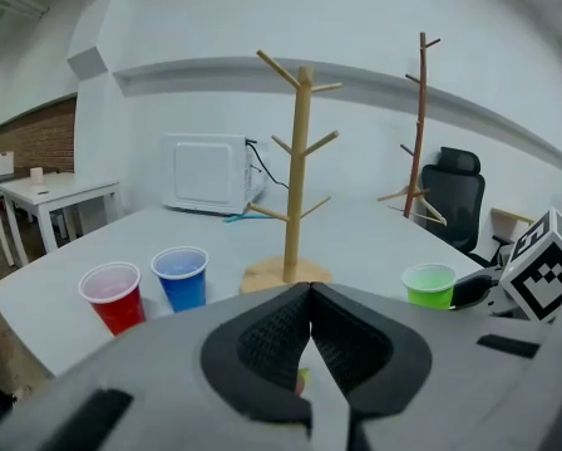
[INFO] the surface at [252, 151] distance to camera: 60.1 centimeters
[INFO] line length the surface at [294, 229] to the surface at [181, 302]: 18.3 centimeters
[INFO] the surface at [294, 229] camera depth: 28.2 centimeters
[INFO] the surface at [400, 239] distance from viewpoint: 50.3 centimeters
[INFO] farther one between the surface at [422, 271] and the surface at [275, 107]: the surface at [275, 107]
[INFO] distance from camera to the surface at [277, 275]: 33.6 centimeters
